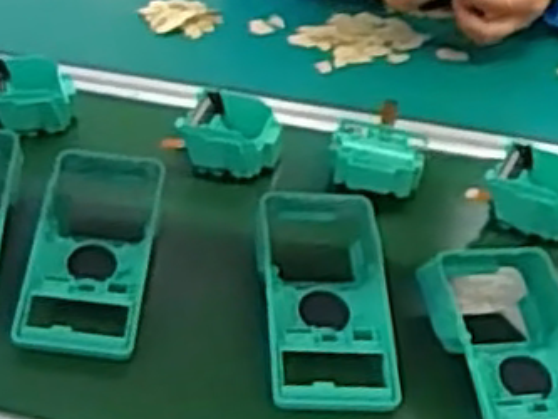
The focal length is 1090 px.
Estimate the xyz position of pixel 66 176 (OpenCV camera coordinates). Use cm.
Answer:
(-16.4, -2.5, 83.2)

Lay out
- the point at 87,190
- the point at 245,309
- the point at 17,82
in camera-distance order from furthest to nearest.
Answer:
the point at 17,82 > the point at 87,190 > the point at 245,309

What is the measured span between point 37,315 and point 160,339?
8.3cm

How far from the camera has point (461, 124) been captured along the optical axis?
3.366 ft

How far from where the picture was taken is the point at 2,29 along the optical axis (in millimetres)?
1076

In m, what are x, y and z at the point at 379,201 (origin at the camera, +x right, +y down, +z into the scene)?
(0.080, -0.006, 0.879)

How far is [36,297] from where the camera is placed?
716 millimetres

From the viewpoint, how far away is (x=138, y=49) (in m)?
1.084

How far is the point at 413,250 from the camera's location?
33.97 inches

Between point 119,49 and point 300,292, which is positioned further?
point 119,49

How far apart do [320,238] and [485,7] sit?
14.64 inches

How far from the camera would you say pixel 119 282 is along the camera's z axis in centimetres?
73.9

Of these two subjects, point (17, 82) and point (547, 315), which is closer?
point (547, 315)

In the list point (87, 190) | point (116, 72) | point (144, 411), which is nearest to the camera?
point (144, 411)

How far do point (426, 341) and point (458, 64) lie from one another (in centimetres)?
44.0

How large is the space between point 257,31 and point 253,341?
493 millimetres

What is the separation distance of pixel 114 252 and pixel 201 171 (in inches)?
6.22

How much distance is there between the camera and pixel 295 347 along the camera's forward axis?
27.90 inches

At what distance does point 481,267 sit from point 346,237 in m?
0.111

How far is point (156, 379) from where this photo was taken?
2.265 ft

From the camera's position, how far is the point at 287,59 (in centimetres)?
109.7

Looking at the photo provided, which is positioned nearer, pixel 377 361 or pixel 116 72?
pixel 377 361

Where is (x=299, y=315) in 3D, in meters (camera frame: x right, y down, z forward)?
(0.013, 0.072, 0.734)
